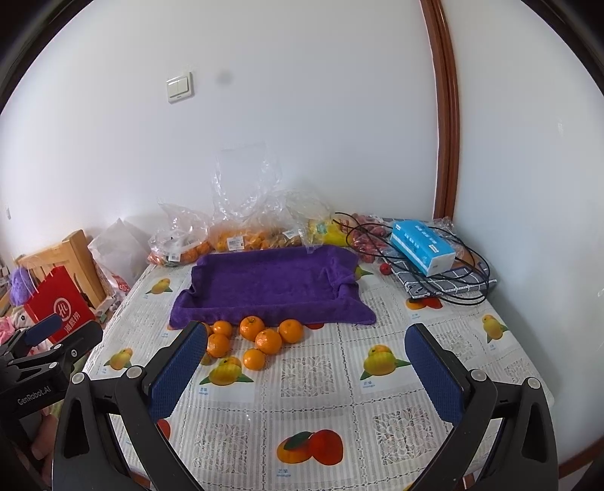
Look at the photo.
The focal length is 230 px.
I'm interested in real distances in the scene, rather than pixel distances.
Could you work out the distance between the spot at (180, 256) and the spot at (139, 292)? 16.0 cm.
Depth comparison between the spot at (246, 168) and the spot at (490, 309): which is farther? The spot at (246, 168).
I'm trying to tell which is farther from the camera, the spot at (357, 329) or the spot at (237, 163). The spot at (237, 163).
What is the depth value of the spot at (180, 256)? 58.1 cm.
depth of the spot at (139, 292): 50.5 cm.
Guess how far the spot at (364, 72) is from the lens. 49.2 cm.
